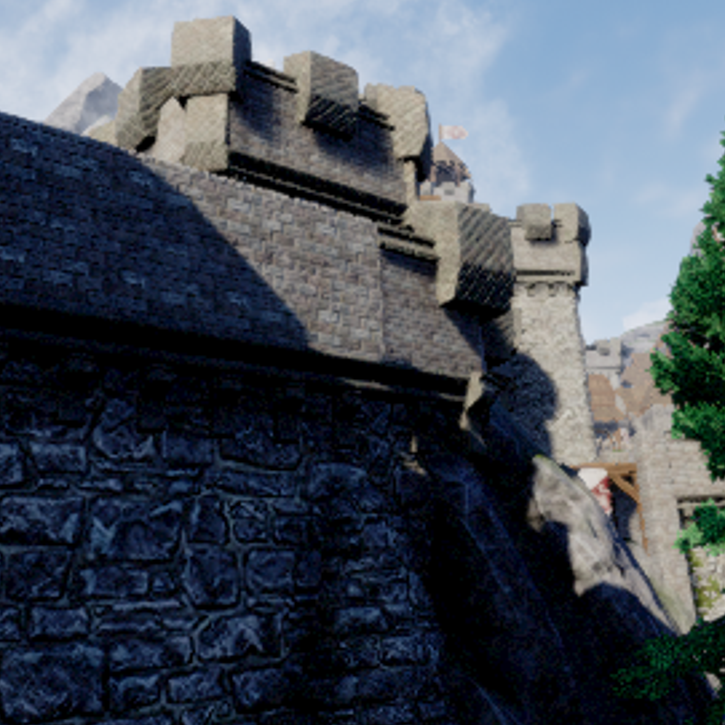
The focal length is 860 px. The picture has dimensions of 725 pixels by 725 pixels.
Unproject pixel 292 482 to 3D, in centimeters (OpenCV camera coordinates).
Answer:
(-90, 169, 1288)

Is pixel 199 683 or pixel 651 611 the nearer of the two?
pixel 199 683

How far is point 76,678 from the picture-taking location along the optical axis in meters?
10.6

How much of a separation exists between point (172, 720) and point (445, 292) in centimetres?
759

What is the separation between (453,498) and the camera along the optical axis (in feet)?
46.2

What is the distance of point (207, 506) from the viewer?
12.1 meters

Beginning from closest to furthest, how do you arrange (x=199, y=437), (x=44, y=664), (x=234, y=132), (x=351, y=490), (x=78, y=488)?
1. (x=44, y=664)
2. (x=78, y=488)
3. (x=199, y=437)
4. (x=351, y=490)
5. (x=234, y=132)

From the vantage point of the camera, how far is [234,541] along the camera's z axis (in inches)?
478

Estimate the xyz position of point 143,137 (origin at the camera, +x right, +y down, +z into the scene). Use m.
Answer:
(-4.89, -5.26, 20.34)

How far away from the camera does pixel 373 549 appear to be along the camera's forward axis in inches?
501

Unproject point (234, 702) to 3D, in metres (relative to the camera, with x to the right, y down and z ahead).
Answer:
(-1.51, 4.25, 11.56)

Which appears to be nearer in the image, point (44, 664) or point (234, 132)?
point (44, 664)

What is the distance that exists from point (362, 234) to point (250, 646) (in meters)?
6.49

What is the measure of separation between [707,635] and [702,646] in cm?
20

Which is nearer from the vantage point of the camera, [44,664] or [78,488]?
[44,664]

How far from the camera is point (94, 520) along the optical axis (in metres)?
11.2

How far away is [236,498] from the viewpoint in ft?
40.4

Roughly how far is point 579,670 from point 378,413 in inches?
201

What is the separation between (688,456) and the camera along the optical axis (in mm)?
31389

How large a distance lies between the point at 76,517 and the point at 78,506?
0.43 feet

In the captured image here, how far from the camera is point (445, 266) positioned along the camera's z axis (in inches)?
586

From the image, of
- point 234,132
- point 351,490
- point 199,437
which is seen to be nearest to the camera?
point 199,437

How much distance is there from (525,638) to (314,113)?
12464mm
